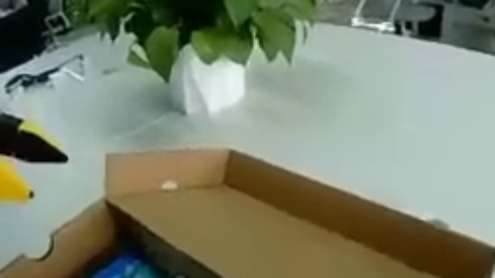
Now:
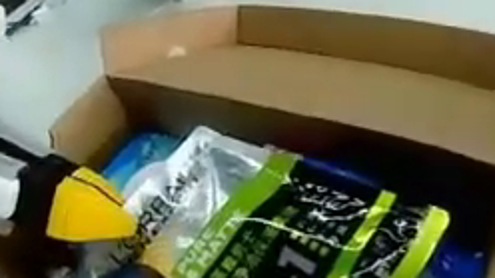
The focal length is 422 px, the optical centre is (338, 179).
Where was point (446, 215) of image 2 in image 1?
out of view
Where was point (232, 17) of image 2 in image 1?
[223, 160]
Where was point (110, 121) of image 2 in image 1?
[102, 236]
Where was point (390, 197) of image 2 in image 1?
out of view
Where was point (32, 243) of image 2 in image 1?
out of view
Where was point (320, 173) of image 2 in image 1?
out of view
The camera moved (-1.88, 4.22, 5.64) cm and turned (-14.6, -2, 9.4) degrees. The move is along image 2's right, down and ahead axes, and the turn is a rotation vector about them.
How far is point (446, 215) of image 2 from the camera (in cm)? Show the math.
Same point in image 1: out of view, so can't triangulate
Estimated depth ≈ 15.0 cm
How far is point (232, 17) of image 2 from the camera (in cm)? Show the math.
Same point in image 1: (223, 160)
Lens distortion: too large to triangulate
Estimated depth ≈ 37.7 cm
